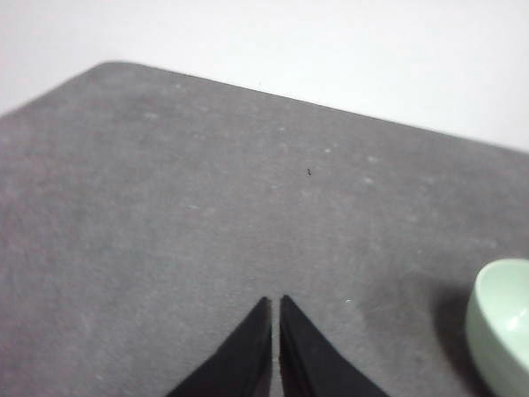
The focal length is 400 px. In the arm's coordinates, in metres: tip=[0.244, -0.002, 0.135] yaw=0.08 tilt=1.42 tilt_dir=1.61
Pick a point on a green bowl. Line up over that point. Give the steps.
Green bowl: at (510, 306)
Spot straight below the gripper: below the image
Error right in the image ≈ 0.199 m
Error up in the image ≈ 0.137 m
Image right, in the arm's axes = (cos(yaw), sin(yaw)) = (cos(0.08), sin(0.08)) = (0.997, 0.080)
Image up, in the arm's axes = (-sin(yaw), cos(yaw)) = (-0.080, 0.997)
Move = error right · image right + error up · image up = 0.199 · (0.997, 0.080) + 0.137 · (-0.080, 0.997) = (0.187, 0.153) m
Goal = tip + move = (0.244, -0.002) + (0.187, 0.153) = (0.431, 0.151) m
Distance to move = √(0.187² + 0.153²) = 0.242 m
Already lined up (within 0.02 m)? 0.242 ≥ 0.02, so no
